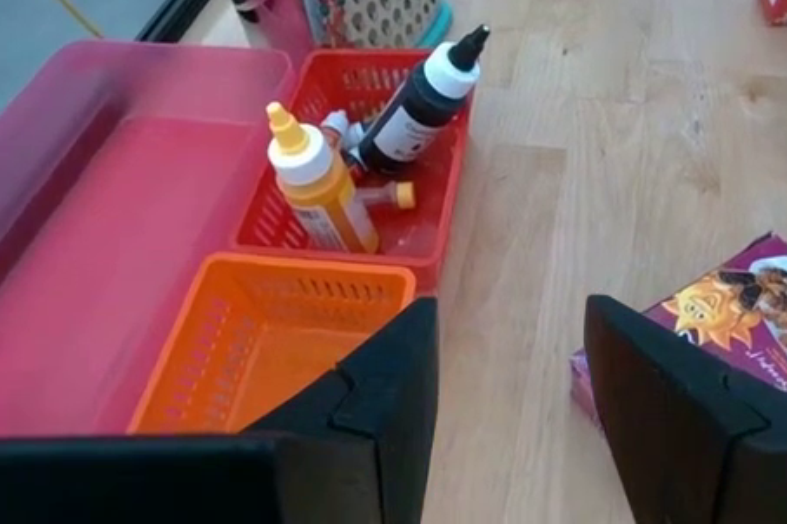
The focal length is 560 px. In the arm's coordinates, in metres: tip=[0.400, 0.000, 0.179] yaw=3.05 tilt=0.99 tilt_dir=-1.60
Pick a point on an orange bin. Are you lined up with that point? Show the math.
Orange bin: at (271, 354)
Spot straight below the gripper: (523, 498)
Gap right in the picture ≈ -0.131 m
Gap up in the picture ≈ 0.074 m
Picture right, in the arm's axes = (cos(yaw), sin(yaw)) = (cos(3.05), sin(3.05)) = (-0.996, 0.091)
Picture up, in the arm's axes = (-sin(yaw), cos(yaw)) = (-0.091, -0.996)
Move = gap right · picture right + gap up · picture up = -0.131 · (-0.996, 0.091) + 0.074 · (-0.091, -0.996) = (0.124, -0.086) m
New position = tip + move = (0.400, 0.000) + (0.124, -0.086) = (0.524, -0.086) m
Length of the move = √(0.124² + (-0.086)²) = 0.151 m
Lined up (within 0.02 m)? 0.151 ≥ 0.02, so no
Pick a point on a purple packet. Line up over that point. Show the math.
Purple packet: at (765, 325)
Spot straight below the gripper: (523, 498)
Gap right in the picture ≈ 0.108 m
Gap up in the picture ≈ 0.056 m
Picture right, in the arm's axes = (cos(yaw), sin(yaw)) = (cos(3.05), sin(3.05)) = (-0.996, 0.091)
Picture up, in the arm's axes = (-sin(yaw), cos(yaw)) = (-0.091, -0.996)
Move = gap right · picture right + gap up · picture up = 0.108 · (-0.996, 0.091) + 0.056 · (-0.091, -0.996) = (-0.113, -0.046) m
New position = tip + move = (0.400, 0.000) + (-0.113, -0.046) = (0.287, -0.046) m
Length of the move = √((-0.113)² + (-0.046)²) = 0.122 m
Already lined up (within 0.02 m)? 0.122 ≥ 0.02, so no
